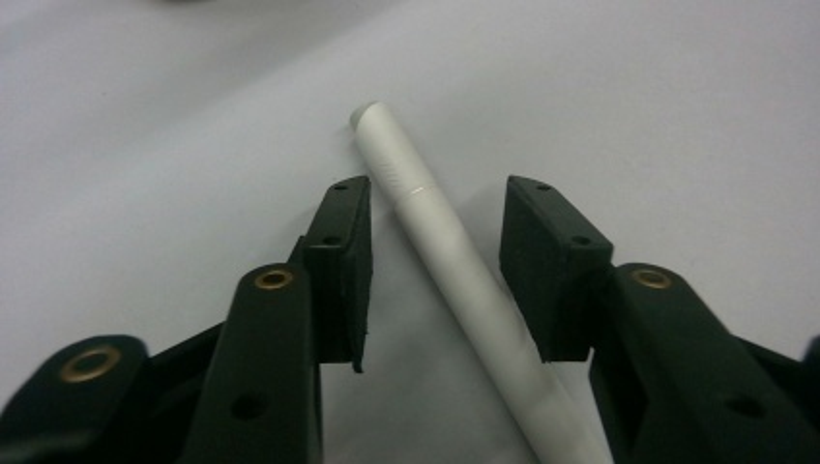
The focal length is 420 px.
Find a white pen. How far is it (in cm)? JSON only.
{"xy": [455, 281], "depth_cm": 9.7}
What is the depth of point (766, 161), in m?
0.12
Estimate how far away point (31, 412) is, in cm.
4.8
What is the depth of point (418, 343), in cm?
10.2
